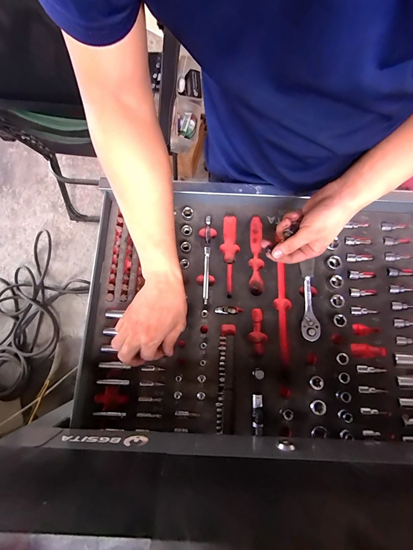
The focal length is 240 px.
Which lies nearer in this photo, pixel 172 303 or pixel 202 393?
pixel 172 303

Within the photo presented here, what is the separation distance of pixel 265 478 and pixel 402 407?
0.913 feet

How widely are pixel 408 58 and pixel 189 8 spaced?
183mm

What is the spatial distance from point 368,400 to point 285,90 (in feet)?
1.461

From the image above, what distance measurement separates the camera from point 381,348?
403 mm

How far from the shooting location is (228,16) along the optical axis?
0.188 metres

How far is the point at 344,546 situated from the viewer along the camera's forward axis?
0.657 feet

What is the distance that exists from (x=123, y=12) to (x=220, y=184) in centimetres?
23.8

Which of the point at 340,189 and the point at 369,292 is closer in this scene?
the point at 340,189

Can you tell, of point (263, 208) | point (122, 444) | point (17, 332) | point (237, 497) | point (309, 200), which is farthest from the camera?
point (17, 332)

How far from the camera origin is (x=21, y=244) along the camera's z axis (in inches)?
54.65

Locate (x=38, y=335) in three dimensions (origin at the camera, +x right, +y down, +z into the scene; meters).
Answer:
(-0.855, 0.308, 1.246)

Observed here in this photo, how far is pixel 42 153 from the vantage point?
3.451 ft

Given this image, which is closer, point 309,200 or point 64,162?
point 309,200

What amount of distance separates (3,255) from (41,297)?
36.7 centimetres

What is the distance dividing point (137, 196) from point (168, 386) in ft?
0.929

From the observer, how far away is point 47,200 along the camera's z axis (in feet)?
4.821

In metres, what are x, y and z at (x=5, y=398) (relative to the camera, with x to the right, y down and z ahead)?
(-0.940, 0.577, 1.143)

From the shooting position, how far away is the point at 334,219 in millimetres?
313

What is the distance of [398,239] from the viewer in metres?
0.441

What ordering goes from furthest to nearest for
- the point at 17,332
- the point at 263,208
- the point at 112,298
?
the point at 17,332 → the point at 263,208 → the point at 112,298

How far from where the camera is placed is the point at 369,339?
0.408 metres

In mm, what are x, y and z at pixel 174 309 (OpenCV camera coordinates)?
(-44, 48, 338)
